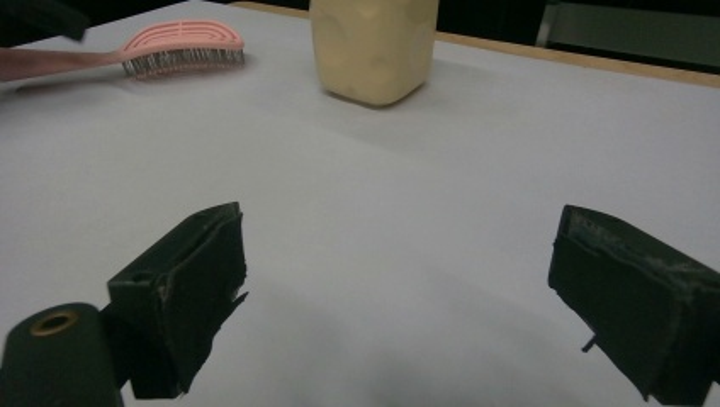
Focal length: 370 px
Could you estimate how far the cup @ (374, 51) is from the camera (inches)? Approximately 11 inches.
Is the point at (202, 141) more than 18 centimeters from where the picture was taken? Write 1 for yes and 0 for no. 1
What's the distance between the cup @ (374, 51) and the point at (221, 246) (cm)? My estimate is 23 centimeters.
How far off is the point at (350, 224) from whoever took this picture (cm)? Its depth is about 20 centimeters.
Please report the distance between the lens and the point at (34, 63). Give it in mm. The point at (34, 63) sits about 345 millimeters away.
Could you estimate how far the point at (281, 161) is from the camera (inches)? Maybe 10 inches.
